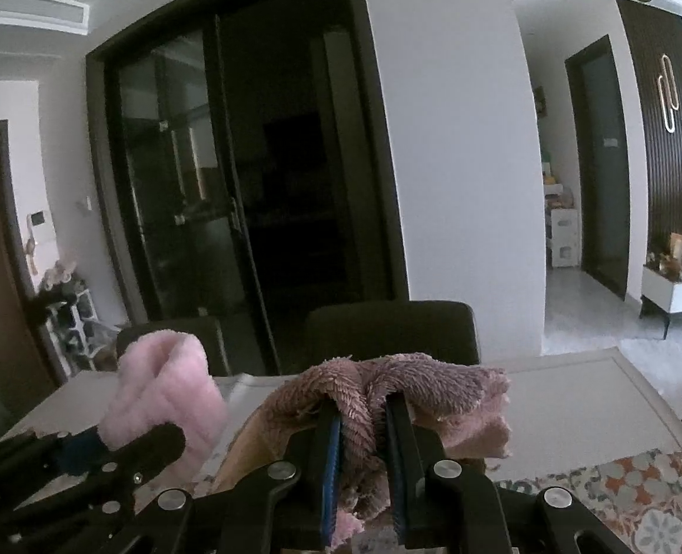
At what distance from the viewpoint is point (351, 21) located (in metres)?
1.317

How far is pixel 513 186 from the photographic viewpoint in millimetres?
1288

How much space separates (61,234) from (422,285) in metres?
2.173

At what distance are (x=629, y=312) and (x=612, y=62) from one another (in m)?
1.942

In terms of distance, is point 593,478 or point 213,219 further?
point 213,219

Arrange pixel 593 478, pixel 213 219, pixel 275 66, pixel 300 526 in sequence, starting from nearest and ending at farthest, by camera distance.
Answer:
pixel 300 526
pixel 593 478
pixel 275 66
pixel 213 219

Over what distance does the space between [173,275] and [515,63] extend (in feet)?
6.400

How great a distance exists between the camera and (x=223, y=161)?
5.276 ft

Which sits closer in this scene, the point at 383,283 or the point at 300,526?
the point at 300,526

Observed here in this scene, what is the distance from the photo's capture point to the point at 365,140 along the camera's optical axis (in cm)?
151.1

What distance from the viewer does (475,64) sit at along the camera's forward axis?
3.854ft

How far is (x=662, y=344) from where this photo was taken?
5.187 ft

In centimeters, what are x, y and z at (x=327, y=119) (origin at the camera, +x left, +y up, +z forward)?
(6.8, 71.2, 153.2)

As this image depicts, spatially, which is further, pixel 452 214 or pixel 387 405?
pixel 452 214

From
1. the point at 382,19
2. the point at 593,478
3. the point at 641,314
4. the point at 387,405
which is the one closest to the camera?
the point at 387,405

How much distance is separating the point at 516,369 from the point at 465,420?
1.877ft

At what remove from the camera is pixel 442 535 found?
6.1cm

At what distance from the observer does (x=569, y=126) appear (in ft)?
9.118

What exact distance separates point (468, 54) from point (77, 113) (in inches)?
81.13

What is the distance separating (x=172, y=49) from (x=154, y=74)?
16.5 centimetres

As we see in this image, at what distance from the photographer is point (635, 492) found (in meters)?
0.274

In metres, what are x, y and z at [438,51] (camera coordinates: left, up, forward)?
(-0.364, 0.893, 1.187)

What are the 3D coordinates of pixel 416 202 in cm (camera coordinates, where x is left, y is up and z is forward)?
(-29.4, 29.4, 138.1)
